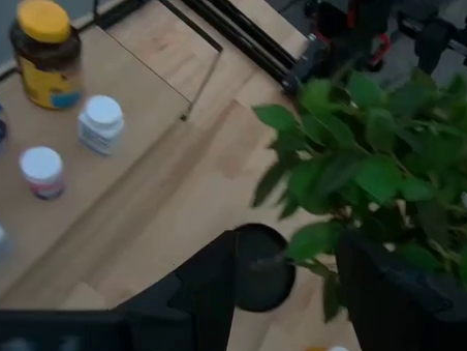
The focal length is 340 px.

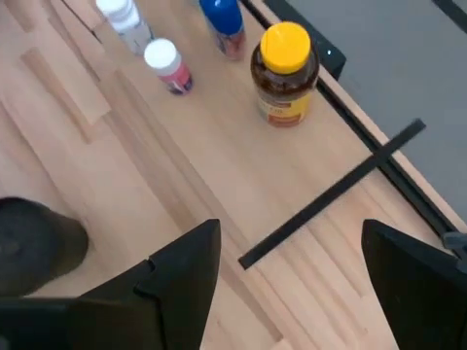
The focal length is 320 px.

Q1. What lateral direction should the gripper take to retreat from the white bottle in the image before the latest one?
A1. right

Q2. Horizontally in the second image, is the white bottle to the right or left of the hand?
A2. left

